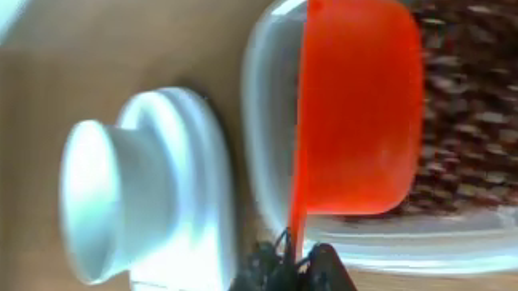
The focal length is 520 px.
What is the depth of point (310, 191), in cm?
10.0
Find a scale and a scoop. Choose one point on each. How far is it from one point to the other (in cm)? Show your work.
Scale: at (163, 157), depth: about 38.8 cm
Scoop: at (362, 71), depth: about 10.2 cm
Difference in the image plane: about 13.0 cm
Depth difference = 38.8 - 10.2 = 28.6 cm
Straight-line distance = sqrt(difference in the image plane^2 + depth difference^2) = sqrt(13.0^2 + 28.6^2) = 31.4 cm
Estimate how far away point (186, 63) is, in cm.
46.1
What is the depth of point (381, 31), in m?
0.107
